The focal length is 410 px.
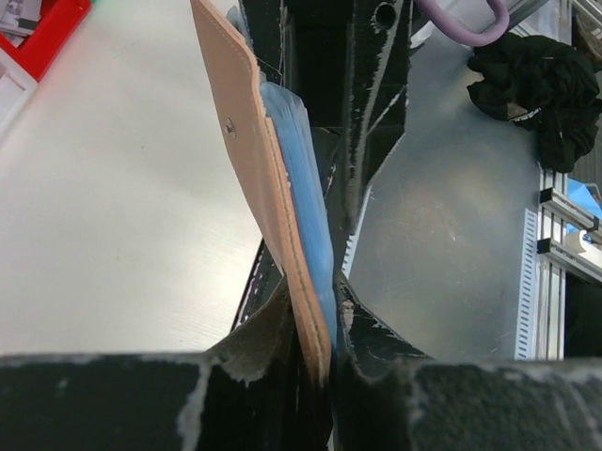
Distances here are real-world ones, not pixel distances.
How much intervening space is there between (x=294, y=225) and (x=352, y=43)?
0.096 meters

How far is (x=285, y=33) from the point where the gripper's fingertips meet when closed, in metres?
0.095

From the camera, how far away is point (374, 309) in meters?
0.559

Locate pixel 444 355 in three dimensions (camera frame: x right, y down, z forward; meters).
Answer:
(0.212, 0.193, 0.590)

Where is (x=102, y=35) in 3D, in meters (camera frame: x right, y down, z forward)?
(-0.237, -0.228, 0.495)

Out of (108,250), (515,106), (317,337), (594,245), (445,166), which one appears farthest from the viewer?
(594,245)

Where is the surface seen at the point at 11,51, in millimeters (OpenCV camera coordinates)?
(-274, -166, 397)

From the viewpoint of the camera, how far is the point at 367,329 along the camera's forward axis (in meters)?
0.090

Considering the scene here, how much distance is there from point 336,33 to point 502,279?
628 mm

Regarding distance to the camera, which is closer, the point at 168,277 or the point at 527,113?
the point at 168,277

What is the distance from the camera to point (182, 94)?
0.519 meters

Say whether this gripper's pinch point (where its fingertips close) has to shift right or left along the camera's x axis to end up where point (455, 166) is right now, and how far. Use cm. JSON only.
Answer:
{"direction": "right", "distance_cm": 26.7}

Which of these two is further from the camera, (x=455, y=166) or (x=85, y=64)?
(x=455, y=166)

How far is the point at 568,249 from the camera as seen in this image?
758 mm

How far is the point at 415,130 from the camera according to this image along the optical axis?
0.681 m

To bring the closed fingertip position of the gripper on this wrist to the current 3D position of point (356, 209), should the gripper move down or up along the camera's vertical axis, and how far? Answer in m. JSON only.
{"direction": "up", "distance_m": 0.025}

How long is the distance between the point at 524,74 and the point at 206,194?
25.36 inches

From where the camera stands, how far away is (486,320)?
2.112ft

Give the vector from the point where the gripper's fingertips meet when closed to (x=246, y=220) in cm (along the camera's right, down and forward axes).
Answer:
(-7.3, -2.5, 36.5)

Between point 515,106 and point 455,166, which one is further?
point 515,106

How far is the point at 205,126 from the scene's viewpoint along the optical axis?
1.712ft

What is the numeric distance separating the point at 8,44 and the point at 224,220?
26.8 centimetres

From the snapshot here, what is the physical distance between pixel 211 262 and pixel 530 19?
969 mm

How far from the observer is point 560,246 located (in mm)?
743

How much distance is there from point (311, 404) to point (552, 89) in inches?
34.81

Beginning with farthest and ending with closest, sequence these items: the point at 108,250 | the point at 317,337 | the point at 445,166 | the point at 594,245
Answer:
the point at 594,245 → the point at 445,166 → the point at 108,250 → the point at 317,337

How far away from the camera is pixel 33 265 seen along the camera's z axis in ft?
1.341
